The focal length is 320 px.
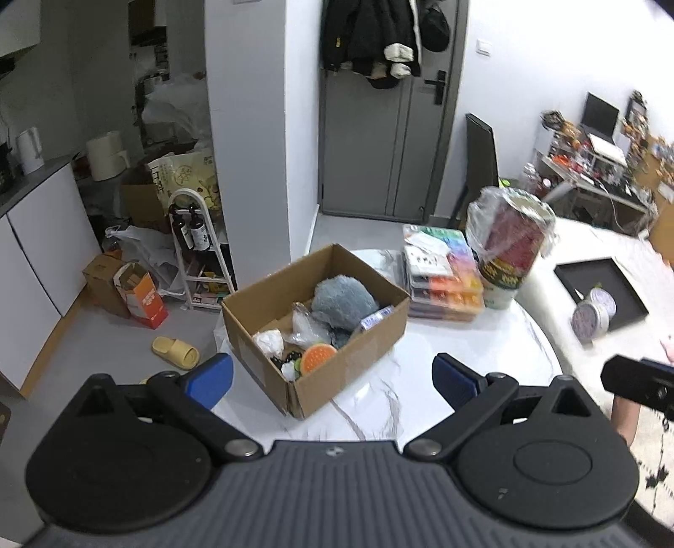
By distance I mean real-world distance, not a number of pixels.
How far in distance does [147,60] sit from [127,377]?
8.416ft

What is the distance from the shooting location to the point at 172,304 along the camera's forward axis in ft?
4.664

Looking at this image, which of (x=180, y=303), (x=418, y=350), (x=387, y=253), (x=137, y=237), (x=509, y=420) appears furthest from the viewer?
(x=180, y=303)

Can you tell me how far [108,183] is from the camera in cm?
135.6

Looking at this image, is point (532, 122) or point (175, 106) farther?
point (532, 122)

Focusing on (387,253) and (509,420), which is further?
(387,253)

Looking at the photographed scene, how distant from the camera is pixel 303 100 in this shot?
3.634 ft

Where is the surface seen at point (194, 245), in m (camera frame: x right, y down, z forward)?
(-0.535, -0.142, 1.125)

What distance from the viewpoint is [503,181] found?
5.319ft

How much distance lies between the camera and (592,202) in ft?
5.233

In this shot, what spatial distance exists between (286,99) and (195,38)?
1.042m

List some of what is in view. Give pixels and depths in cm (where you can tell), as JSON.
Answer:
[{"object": "grey plush", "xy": [343, 302], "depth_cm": 42.0}, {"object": "orange toy", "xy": [318, 358]}, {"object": "white ball", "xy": [268, 340], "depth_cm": 42.1}, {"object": "tall can", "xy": [510, 249], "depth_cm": 45.8}, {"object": "table", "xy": [392, 380], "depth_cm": 42.9}, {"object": "box", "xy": [337, 380], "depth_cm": 37.0}]

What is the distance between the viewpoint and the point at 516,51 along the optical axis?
3.991ft

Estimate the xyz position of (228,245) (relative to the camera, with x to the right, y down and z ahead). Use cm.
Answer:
(-41.3, -14.3, 119.1)

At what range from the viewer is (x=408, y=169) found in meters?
1.857

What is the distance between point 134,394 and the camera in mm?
79

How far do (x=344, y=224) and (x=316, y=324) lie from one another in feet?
5.443

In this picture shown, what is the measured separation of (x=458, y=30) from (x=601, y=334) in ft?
5.384
